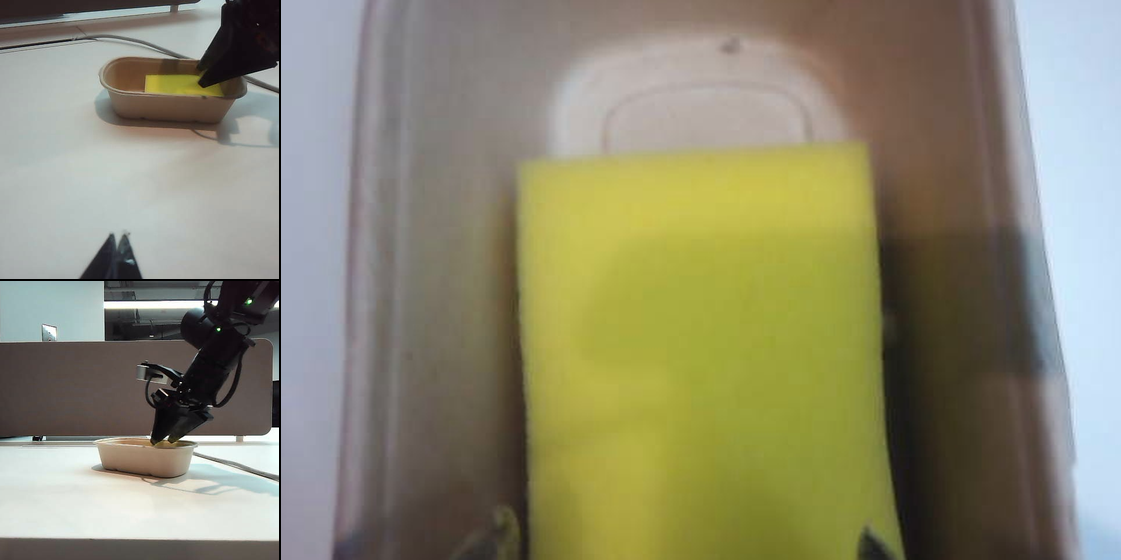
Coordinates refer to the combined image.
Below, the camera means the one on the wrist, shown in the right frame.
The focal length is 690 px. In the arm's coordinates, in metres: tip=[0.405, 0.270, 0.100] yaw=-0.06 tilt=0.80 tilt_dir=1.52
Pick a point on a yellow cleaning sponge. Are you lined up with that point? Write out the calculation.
Yellow cleaning sponge: pixel (702, 367)
Going straight down, the gripper lands at: (696, 527)
Gap right in the picture ≈ -0.001 m
Gap up in the picture ≈ 0.026 m
Picture right, in the arm's axes = (cos(yaw), sin(yaw)) = (cos(-0.06), sin(-0.06)) = (0.998, -0.060)
Picture up, in the arm's axes = (-sin(yaw), cos(yaw)) = (0.060, 0.998)
Move = gap right × picture right + gap up × picture up = -0.001 × (0.998, -0.060) + 0.026 × (0.060, 0.998) = (0.001, 0.026) m
New position = tip + move = (0.405, 0.270) + (0.001, 0.026) = (0.406, 0.296) m
Length of the move = √(0.001² + 0.026²) = 0.026 m
Lined up (within 0.02 m)? 0.026 ≥ 0.02, so no
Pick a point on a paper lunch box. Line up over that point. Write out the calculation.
Paper lunch box: pixel (390, 290)
Going straight down, the gripper lands at: (696, 527)
Gap right in the picture ≈ -0.051 m
Gap up in the picture ≈ 0.037 m
Picture right, in the arm's axes = (cos(yaw), sin(yaw)) = (cos(-0.06), sin(-0.06)) = (0.998, -0.060)
Picture up, in the arm's axes = (-sin(yaw), cos(yaw)) = (0.060, 0.998)
Move = gap right × picture right + gap up × picture up = -0.051 × (0.998, -0.060) + 0.037 × (0.060, 0.998) = (-0.049, 0.040) m
New position = tip + move = (0.405, 0.270) + (-0.049, 0.040) = (0.356, 0.310) m
Length of the move = √((-0.049)² + 0.040²) = 0.063 m
Lined up before the move (within 0.02 m)? 0.063 ≥ 0.02, so no
